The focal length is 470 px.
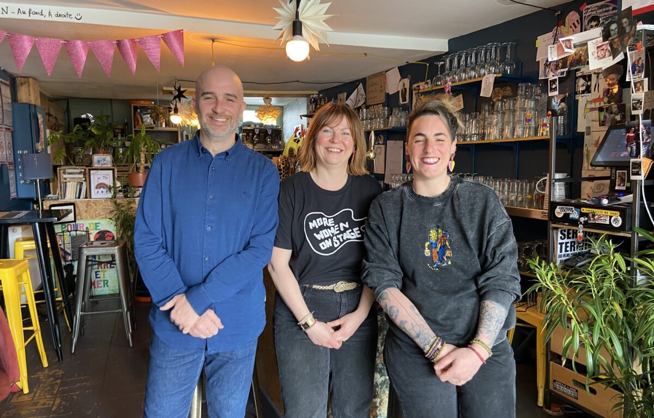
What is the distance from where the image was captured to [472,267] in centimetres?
155

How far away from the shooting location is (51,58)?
11.8ft

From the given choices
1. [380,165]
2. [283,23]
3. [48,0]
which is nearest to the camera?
[283,23]

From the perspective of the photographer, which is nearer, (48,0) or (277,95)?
(48,0)

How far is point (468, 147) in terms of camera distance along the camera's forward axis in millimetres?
4320

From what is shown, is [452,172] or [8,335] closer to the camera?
[8,335]

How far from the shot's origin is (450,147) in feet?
5.49

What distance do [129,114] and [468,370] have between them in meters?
9.28

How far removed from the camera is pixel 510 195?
3420 millimetres

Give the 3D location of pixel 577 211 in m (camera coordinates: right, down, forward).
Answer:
(1.33, 0.01, 2.51)

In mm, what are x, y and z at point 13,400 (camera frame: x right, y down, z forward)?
(-1960, 1199, 2957)

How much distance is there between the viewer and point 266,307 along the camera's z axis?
8.16 ft

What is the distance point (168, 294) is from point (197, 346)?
8.1 inches

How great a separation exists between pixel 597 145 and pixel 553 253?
2.83 feet

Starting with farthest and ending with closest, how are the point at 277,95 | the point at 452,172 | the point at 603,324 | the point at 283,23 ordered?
the point at 277,95
the point at 452,172
the point at 283,23
the point at 603,324

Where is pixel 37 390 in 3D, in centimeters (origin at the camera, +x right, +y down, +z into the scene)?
(-190, 119, 310)

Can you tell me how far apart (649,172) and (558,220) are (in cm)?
48

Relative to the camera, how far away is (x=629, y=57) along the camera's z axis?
7.36ft

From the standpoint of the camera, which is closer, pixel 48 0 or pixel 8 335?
pixel 8 335

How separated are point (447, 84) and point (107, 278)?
4058 millimetres

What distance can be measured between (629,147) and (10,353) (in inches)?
111

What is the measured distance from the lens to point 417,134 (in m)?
1.65

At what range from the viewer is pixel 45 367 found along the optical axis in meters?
3.45
